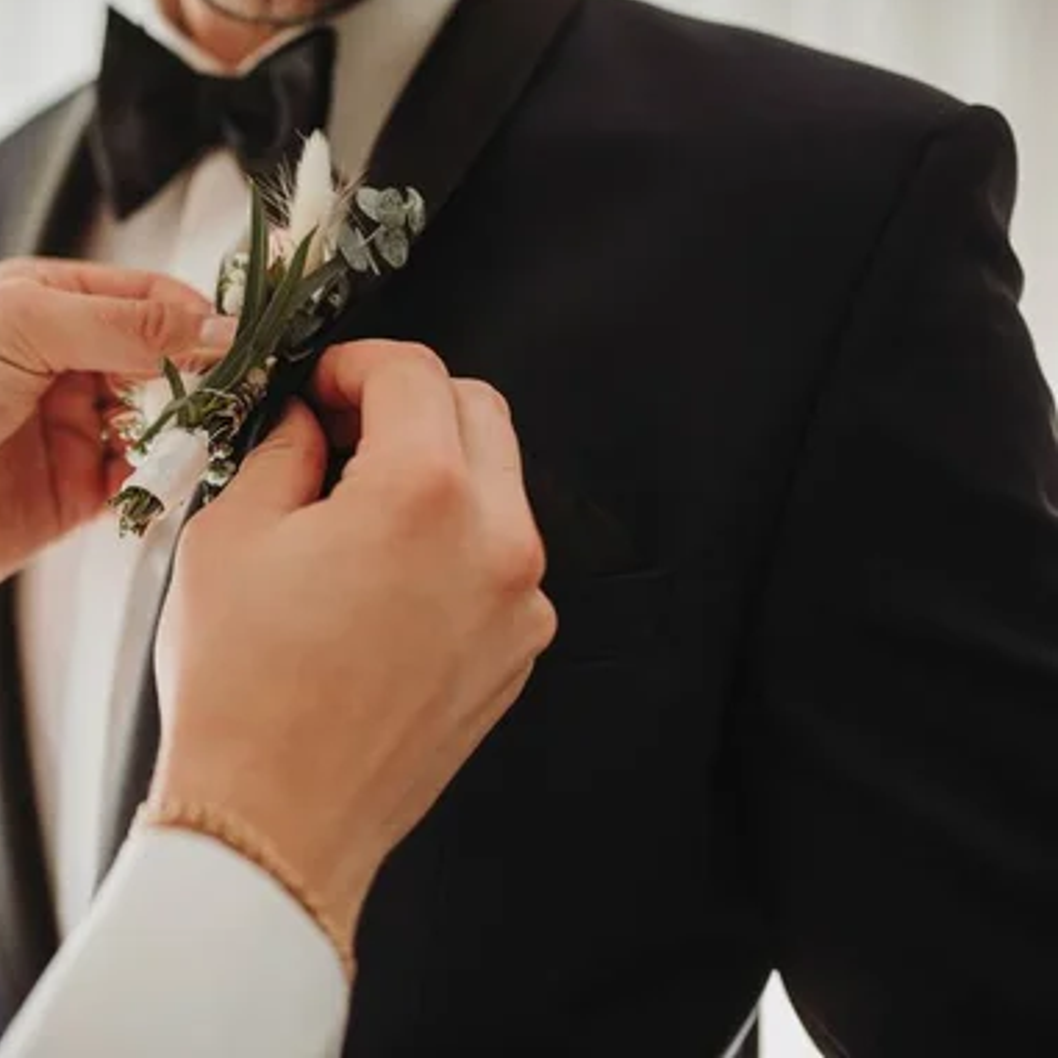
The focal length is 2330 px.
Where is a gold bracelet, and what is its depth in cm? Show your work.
Position in the image: (254, 853)
Edge pixels: (151, 801), (356, 962)
Apparent span = √((356 - 151)² + (962 - 801)²) = 261 px
Actual span ≈ 6.8 cm
Distance from the camera = focal length · actual span / apparent span = 2330 · 6.8 / 261 = 60.7 cm
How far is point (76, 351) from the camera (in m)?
0.782
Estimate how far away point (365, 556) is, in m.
0.622
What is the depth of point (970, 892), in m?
0.701
